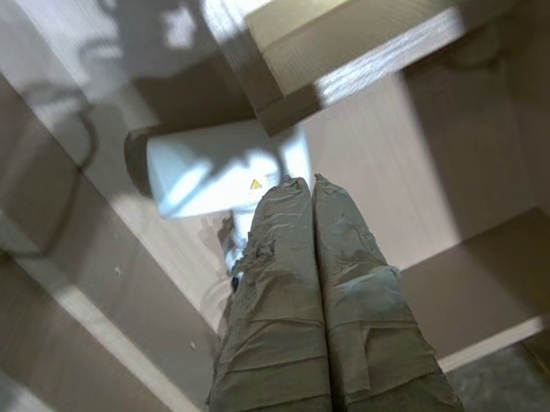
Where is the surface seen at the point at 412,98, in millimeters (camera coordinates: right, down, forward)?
(116, -91, 398)

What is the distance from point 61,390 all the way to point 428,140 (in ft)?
1.142

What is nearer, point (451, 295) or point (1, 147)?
point (1, 147)

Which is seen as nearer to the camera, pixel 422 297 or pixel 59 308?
pixel 59 308

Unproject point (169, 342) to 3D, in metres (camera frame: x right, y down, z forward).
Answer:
(-0.091, 0.117, 0.396)

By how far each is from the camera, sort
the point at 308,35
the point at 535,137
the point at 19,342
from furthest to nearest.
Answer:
the point at 535,137
the point at 308,35
the point at 19,342

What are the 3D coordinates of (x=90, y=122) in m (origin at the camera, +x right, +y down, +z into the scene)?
(-0.145, -0.065, 0.366)

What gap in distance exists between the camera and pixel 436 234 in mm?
469

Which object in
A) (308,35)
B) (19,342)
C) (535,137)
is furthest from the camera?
(535,137)

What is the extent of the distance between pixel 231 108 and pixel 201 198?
0.082m

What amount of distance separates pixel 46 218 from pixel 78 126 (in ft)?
0.283

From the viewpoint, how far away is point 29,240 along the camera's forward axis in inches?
11.51

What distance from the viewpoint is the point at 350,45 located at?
0.264 meters

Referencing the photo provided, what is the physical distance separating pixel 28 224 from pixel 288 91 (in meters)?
0.187

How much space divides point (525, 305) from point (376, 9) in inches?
11.08

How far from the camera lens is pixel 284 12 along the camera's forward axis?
1.171 ft

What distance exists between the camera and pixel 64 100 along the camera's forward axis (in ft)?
1.162

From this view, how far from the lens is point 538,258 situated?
0.429 metres

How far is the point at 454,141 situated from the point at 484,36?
0.296ft

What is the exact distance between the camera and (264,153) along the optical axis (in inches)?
13.20

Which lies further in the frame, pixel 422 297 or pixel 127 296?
pixel 422 297

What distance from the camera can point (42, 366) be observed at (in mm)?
274

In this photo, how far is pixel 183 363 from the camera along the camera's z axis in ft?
1.315
